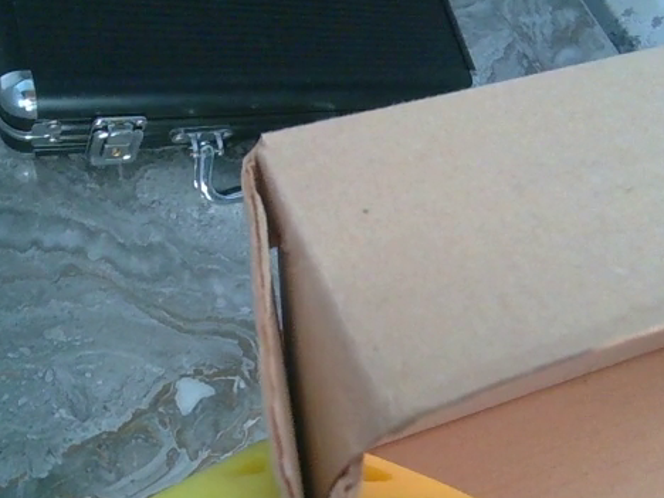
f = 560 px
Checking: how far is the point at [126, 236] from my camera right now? 304 millimetres
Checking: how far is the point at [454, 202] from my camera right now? 69 millimetres
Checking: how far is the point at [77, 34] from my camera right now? 257 millimetres
